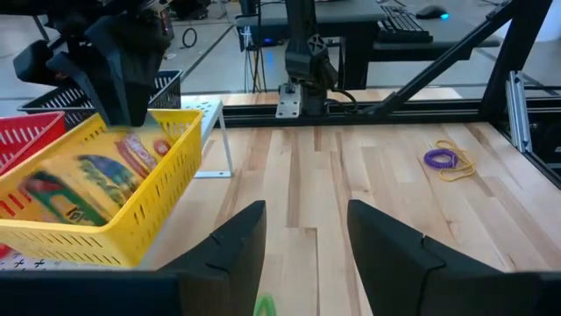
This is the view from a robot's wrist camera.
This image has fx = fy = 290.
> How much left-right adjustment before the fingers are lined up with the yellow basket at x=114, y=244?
left by 113 millimeters
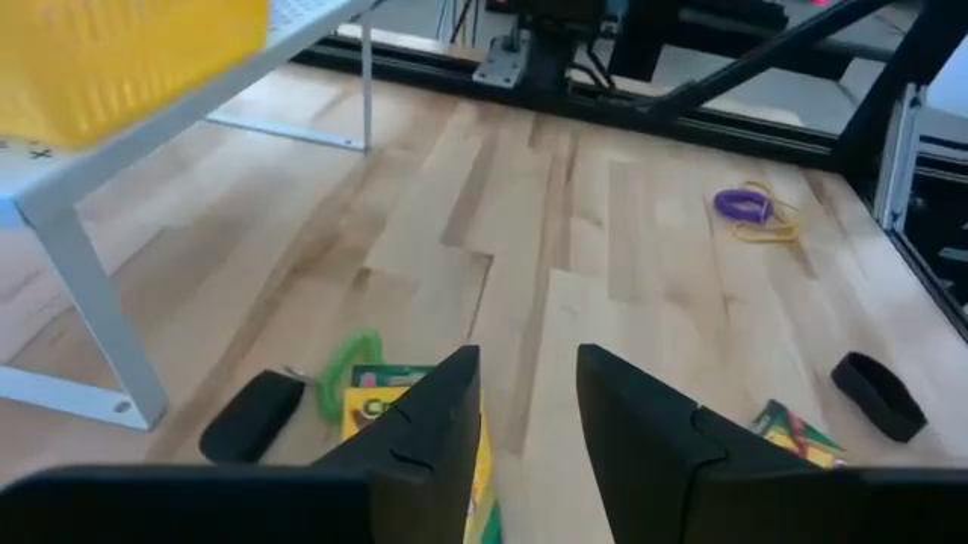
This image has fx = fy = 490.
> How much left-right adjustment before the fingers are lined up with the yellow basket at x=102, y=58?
left by 141 millimeters
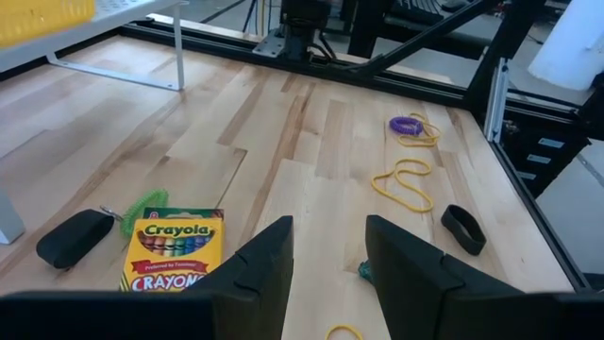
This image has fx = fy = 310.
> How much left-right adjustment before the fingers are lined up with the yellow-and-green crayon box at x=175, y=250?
left by 114 millimeters
